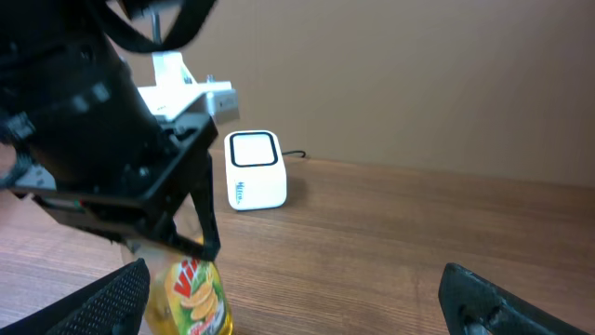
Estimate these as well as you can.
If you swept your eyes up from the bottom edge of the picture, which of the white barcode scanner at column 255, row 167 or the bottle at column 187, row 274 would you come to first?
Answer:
the bottle
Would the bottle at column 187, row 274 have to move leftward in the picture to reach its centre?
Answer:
no
